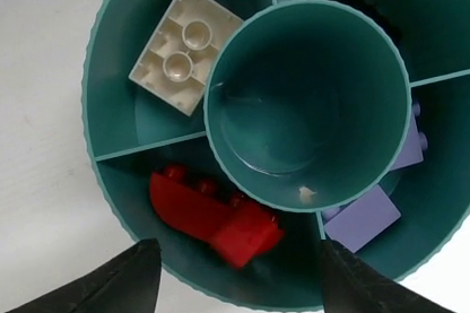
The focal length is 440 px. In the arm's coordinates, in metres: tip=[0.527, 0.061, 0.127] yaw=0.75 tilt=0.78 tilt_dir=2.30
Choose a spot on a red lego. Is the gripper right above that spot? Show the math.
Red lego: pixel (240, 227)
Where the gripper would land: (238, 230)
Error right in the picture ≈ 0.000 m
Error up in the picture ≈ 0.001 m
Picture right, in the arm's axes = (cos(yaw), sin(yaw)) = (cos(0.75), sin(0.75)) = (0.732, 0.682)
Picture up, in the arm's axes = (-sin(yaw), cos(yaw)) = (-0.682, 0.732)
Move = error right × picture right + error up × picture up = 0.000 × (0.732, 0.682) + 0.001 × (-0.682, 0.732) = (-0.001, 0.001) m
Target = tip + move = (0.527, 0.061) + (-0.001, 0.001) = (0.526, 0.062) m
Length of the move = √((-0.001)² + 0.001²) = 0.001 m
Lined up (within 0.02 m)? 0.001 < 0.02, so yes
